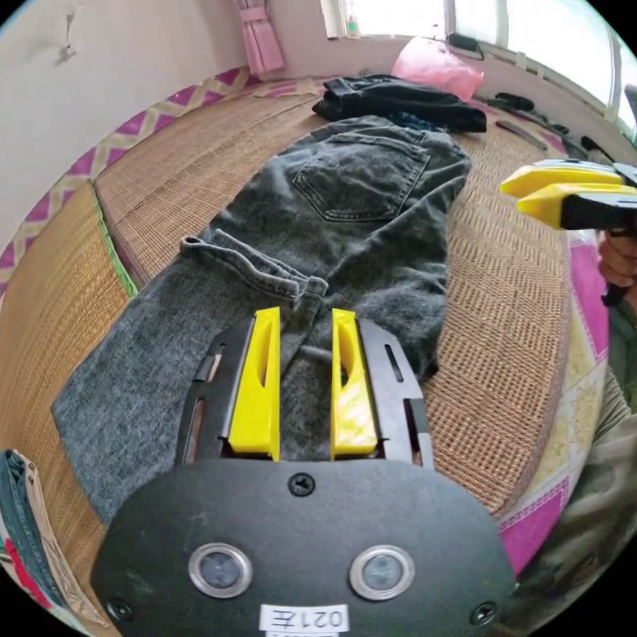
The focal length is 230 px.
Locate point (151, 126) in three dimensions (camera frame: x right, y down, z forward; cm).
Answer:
(-126.5, -144.8, 105.5)

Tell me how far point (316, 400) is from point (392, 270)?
17.4 centimetres

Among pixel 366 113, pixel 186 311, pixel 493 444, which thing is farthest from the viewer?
pixel 366 113

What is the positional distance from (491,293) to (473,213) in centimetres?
16.4

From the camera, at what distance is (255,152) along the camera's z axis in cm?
48.5

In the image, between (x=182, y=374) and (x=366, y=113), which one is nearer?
(x=182, y=374)

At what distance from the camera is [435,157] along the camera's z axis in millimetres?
325

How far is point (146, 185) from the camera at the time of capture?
1.731 feet

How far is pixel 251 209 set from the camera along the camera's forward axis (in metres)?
0.336

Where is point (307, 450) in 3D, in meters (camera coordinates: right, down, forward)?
(-0.009, 0.120, 0.190)

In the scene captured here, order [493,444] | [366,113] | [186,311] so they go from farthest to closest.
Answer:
[366,113], [186,311], [493,444]

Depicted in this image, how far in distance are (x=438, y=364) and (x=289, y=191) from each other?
0.327 meters

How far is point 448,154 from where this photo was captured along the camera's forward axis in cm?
32.1

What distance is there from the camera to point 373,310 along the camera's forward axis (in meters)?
0.240

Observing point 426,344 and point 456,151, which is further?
point 456,151

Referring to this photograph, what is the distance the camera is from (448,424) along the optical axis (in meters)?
0.202

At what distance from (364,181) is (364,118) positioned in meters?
0.260

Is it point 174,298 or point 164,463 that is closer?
point 164,463

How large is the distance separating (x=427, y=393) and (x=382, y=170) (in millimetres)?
328

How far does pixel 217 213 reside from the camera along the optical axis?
0.375 meters

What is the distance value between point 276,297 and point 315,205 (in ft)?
0.537

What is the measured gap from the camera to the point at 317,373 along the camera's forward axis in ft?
0.731

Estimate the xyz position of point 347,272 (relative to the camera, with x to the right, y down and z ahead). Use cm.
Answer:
(3.6, -5.7, 27.6)
